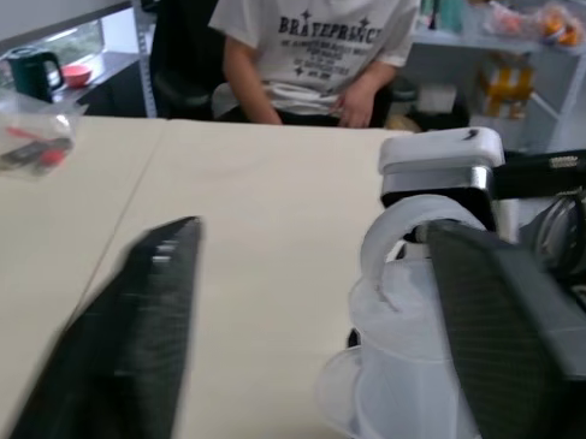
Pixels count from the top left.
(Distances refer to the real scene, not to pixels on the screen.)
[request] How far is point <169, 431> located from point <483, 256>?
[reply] approximately 2.3 in
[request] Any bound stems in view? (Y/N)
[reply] N
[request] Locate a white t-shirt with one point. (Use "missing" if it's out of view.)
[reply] <323, 22>
